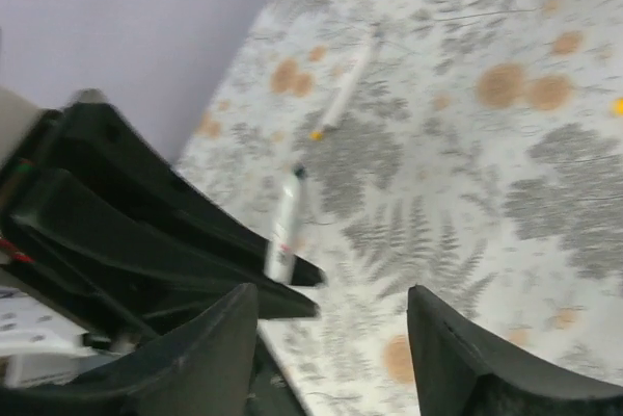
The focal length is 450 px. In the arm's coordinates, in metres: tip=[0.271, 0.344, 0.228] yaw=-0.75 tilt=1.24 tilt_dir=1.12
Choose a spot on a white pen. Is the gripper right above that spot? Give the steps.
White pen: at (364, 56)
Spot straight below the gripper: (544, 324)
Offset right in the image ≈ -0.139 m
Offset up in the image ≈ 0.272 m
Image right, in the arm's axes = (cos(yaw), sin(yaw)) = (cos(-0.75), sin(-0.75)) = (0.732, -0.682)
Image up, in the arm's axes = (-sin(yaw), cos(yaw)) = (0.682, 0.732)
Move = offset right * image right + offset up * image up = -0.139 * (0.732, -0.682) + 0.272 * (0.682, 0.732) = (0.084, 0.294) m
New position = tip + move = (0.271, 0.344) + (0.084, 0.294) = (0.355, 0.638) m
Distance to move = sqrt(0.084^2 + 0.294^2) = 0.306 m
Lined up (within 0.02 m)? 0.306 >= 0.02, so no
